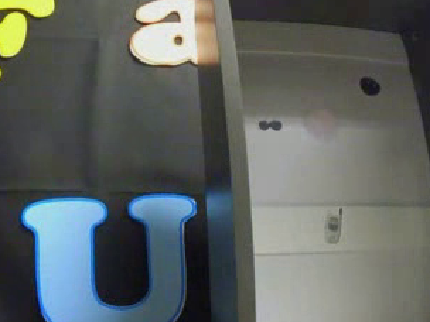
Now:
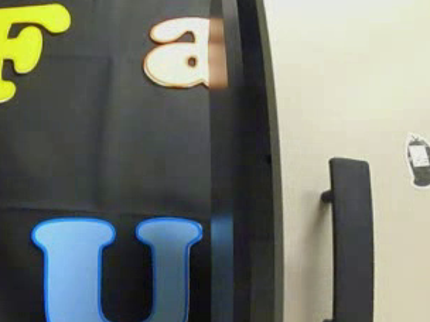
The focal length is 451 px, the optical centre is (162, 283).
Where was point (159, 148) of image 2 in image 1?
[148, 126]
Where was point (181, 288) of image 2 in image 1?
[178, 265]
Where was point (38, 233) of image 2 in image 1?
[29, 215]
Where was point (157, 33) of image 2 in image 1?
[142, 14]
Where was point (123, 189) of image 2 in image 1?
[114, 168]
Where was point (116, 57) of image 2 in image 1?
[102, 38]
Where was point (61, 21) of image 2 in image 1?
[45, 6]
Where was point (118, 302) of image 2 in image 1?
[112, 283]
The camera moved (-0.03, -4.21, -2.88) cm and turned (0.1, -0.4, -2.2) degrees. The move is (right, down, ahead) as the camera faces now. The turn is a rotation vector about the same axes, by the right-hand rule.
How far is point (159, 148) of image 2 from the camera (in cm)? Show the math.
In image 1: (148, 126)
Lens distortion: too large to triangulate
Depth ≈ 85.6 cm
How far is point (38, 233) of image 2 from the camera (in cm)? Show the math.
In image 1: (29, 215)
Lens distortion: too large to triangulate
Depth ≈ 82.3 cm
